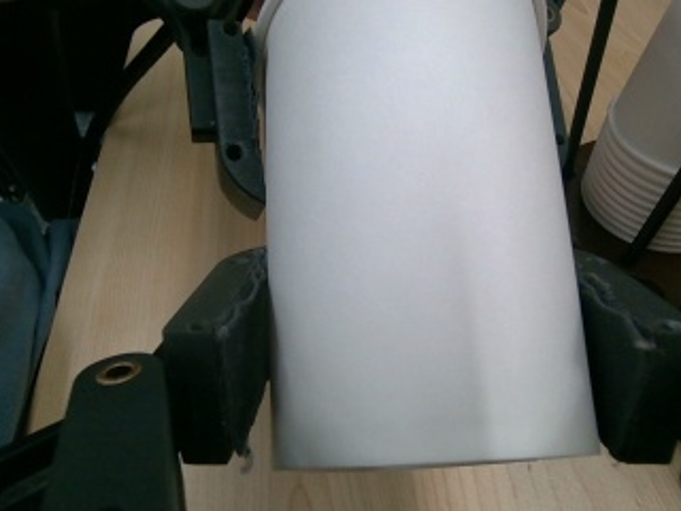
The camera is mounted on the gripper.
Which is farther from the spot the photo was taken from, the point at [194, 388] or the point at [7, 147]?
point at [7, 147]

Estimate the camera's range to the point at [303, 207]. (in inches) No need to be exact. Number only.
3

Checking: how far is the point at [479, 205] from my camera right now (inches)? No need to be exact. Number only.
3

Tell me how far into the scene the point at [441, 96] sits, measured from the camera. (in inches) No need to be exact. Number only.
3

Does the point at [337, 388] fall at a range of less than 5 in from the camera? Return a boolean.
True

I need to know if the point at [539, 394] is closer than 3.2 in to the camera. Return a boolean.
True

